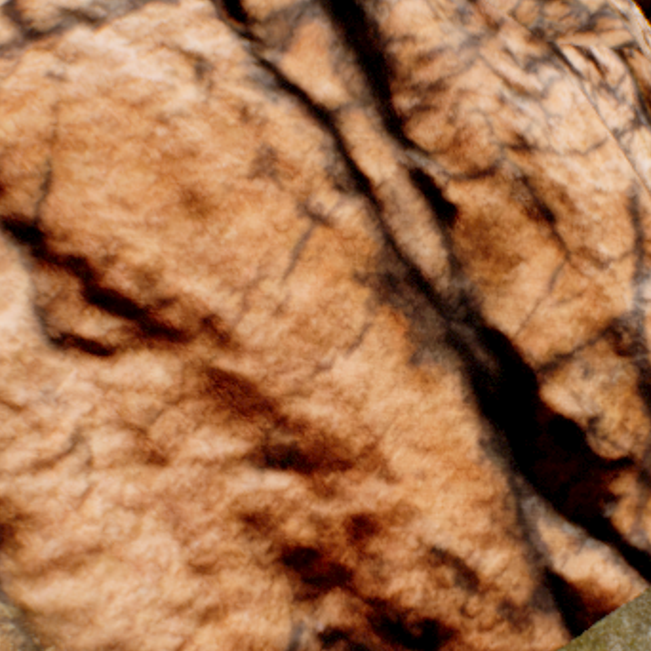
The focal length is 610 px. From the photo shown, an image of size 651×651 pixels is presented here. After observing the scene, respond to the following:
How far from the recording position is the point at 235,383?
5.36 m

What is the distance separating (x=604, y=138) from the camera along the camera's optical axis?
6.52m

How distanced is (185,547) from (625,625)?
414 centimetres

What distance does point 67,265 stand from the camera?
17.4ft

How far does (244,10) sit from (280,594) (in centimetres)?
533

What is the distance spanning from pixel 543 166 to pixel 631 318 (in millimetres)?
1796

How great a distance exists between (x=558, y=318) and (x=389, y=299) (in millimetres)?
1723

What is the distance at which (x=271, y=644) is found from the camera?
500 centimetres

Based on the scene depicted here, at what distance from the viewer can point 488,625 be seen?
5270 mm

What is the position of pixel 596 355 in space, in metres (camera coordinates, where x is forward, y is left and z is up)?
(5.78, -2.73, -0.30)

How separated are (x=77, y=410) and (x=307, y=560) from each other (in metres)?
2.22

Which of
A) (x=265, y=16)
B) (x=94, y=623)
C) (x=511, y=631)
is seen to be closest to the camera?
(x=94, y=623)

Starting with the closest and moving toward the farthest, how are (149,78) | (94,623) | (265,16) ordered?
1. (94,623)
2. (149,78)
3. (265,16)

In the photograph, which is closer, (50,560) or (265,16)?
(50,560)

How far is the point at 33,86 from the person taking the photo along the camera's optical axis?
562cm

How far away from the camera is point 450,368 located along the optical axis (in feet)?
18.3

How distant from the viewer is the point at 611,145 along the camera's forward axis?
6496 millimetres

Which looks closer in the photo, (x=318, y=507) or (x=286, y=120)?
(x=318, y=507)

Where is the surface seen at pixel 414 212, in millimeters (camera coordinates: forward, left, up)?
(5771, -855, 1030)

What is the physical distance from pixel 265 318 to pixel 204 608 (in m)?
2.45

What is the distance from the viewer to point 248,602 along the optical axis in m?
5.02

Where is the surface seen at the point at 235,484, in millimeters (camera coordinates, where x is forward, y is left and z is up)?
(5235, 743, -1371)

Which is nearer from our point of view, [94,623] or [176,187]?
[94,623]
